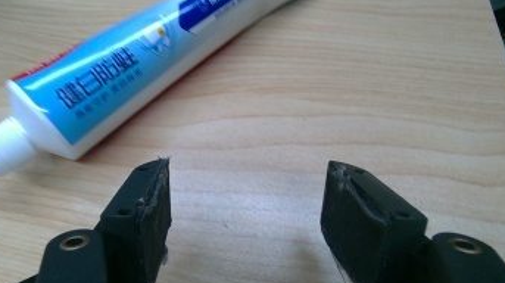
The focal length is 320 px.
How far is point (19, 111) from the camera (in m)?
0.115
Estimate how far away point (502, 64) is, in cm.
15.8
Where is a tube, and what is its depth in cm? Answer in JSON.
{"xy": [78, 95], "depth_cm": 11.6}
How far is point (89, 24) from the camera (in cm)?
18.5
